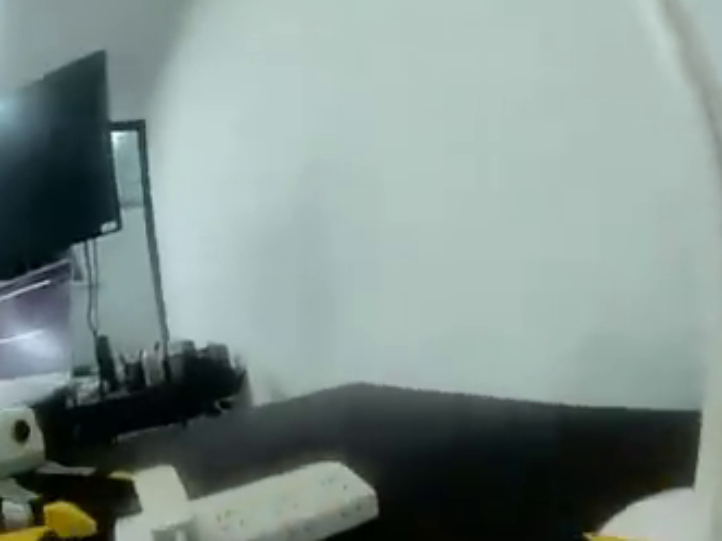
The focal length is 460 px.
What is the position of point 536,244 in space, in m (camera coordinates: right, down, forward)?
(0.239, -0.040, 0.599)

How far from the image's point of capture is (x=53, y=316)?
0.716 meters

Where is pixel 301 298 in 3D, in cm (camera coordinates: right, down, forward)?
(-15.0, 7.1, 115.2)

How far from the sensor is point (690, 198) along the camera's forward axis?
0.418 metres

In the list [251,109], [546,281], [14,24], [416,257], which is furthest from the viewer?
[14,24]

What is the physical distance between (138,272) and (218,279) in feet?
4.161

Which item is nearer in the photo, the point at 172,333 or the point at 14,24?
the point at 14,24

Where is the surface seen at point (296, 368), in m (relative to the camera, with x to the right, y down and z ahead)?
(-0.171, 0.262, 1.205)

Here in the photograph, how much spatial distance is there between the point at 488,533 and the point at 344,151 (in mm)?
807

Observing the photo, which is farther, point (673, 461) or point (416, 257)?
point (416, 257)

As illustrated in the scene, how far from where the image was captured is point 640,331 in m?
0.480

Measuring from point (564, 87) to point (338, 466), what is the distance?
529 mm

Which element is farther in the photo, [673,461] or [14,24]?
[14,24]

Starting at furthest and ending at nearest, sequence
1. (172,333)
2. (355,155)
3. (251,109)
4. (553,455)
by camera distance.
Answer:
(172,333), (251,109), (355,155), (553,455)

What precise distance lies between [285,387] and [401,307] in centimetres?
58.4

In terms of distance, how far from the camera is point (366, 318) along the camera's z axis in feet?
3.070

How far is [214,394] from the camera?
1.462 m

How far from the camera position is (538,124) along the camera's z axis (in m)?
0.575

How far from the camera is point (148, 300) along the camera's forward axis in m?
2.619

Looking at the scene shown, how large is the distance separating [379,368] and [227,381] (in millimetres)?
785

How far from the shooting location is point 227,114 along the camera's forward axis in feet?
4.819

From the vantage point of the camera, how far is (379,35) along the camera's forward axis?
0.807 m

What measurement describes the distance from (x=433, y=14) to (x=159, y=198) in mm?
2144
